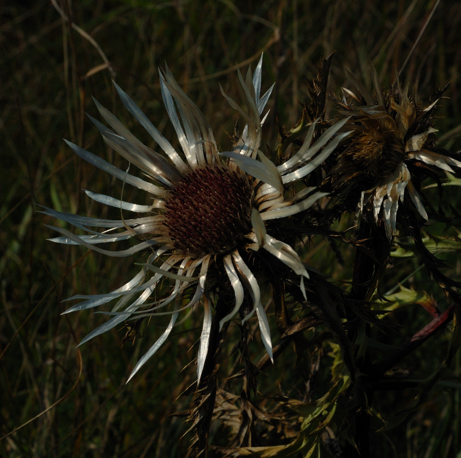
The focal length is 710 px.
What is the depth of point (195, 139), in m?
0.211
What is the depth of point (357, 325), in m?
0.188
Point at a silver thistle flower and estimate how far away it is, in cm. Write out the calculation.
Position in the image: (194, 210)
Edges: (86, 341), (270, 88)
Apparent size = √((270 − 86)² + (341 − 88)²) = 313 px
Actual size ≈ 8.7 cm
Depth = focal length × actual size / apparent size = 710 × 8.7 / 313 = 19.7 cm
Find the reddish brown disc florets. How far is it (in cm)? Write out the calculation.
Position in the image: (209, 211)
Edges: (178, 250), (241, 172)
Apparent size = √((241 − 178)² + (250 − 172)²) = 100 px
Actual size ≈ 2.8 cm
Depth = focal length × actual size / apparent size = 710 × 2.8 / 100 = 19.9 cm
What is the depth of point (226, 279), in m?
0.188
